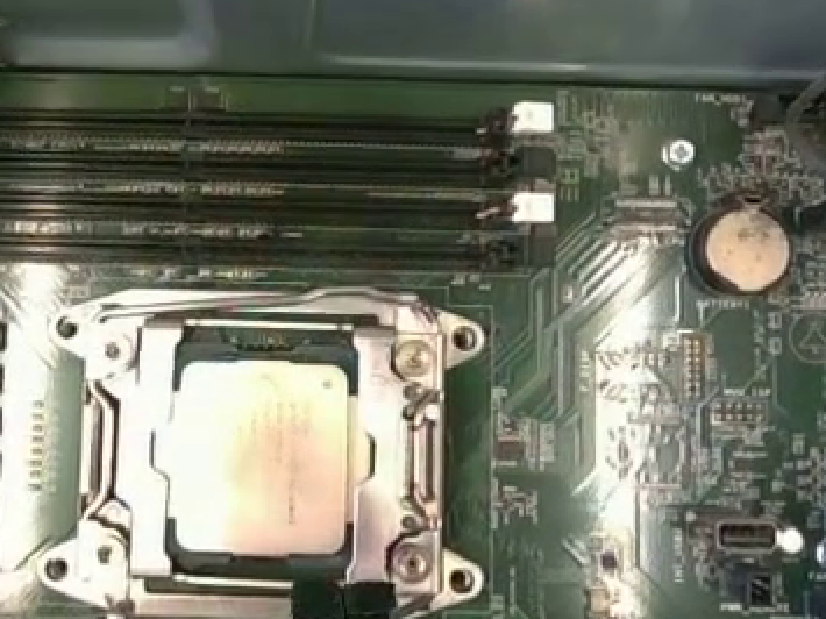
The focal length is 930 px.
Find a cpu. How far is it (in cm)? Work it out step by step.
Location: (264, 443)
Opposite edges: (154, 457), (350, 457)
Span in pixels = 350 - 154 = 196 px
Actual span ~ 4.4 cm
Depth = focal length * actual span / span in pixels = 930 * 4.4 / 196 = 20.9 cm
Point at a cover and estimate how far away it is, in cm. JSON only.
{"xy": [417, 438], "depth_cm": 21.1}
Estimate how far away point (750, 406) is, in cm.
21.8
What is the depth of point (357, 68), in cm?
22.2
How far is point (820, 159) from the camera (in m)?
0.221
